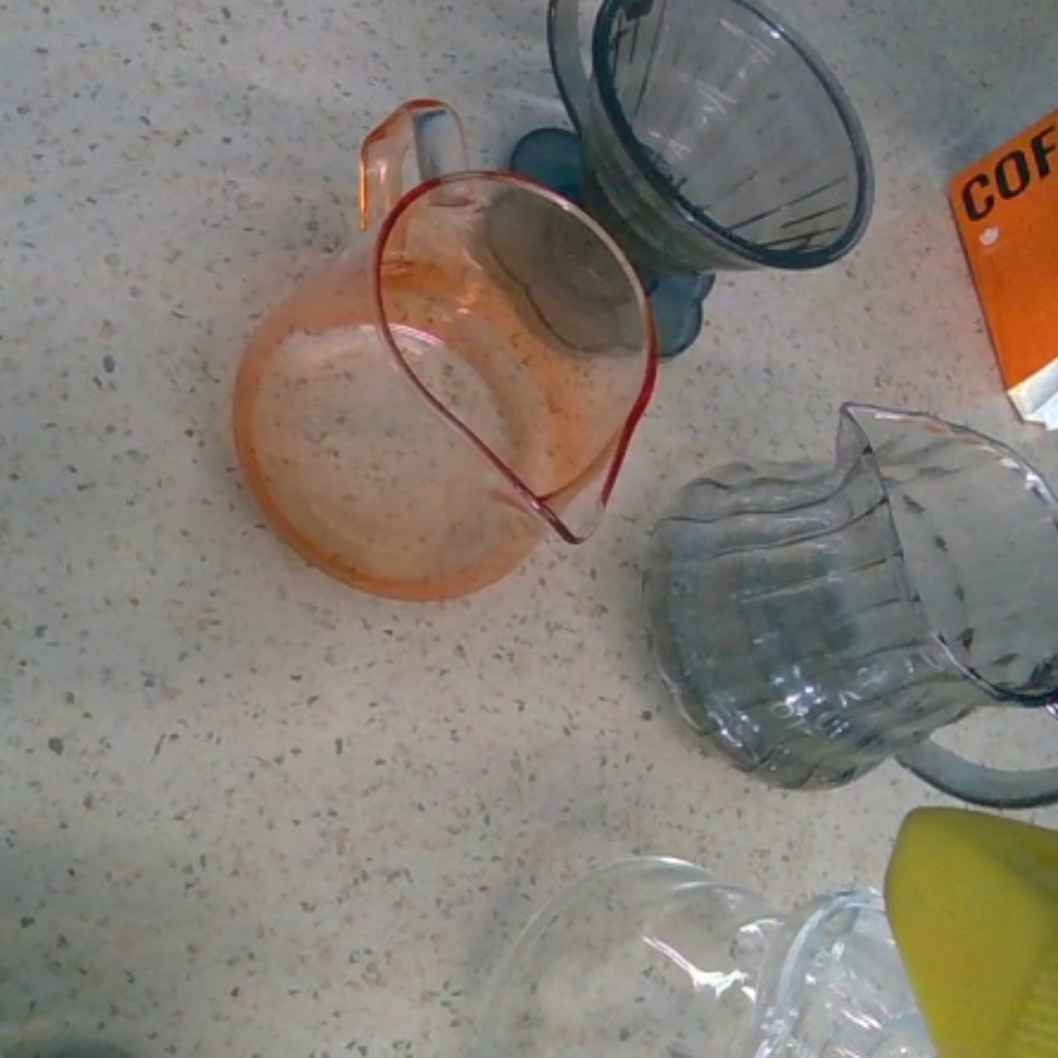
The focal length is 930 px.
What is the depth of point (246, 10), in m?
0.320
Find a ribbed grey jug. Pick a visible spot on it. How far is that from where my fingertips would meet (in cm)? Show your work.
Where the fingertips would meet: at (428, 854), depth ≈ 9.3 cm
Ribbed grey jug: at (868, 600), depth ≈ 23.5 cm
Ahead = object depth - fingertip depth = 23.5 - 9.3 = 14.2 cm
Right of the fingertips ≈ 11.5 cm
Down from the fingertips ≈ -1.2 cm
Total distance = √(ahead² + right² + down²) = √(14.2² + 11.5² + (-1.2)²) = 18.3 cm
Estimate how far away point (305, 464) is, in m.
0.276
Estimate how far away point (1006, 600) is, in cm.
27.5
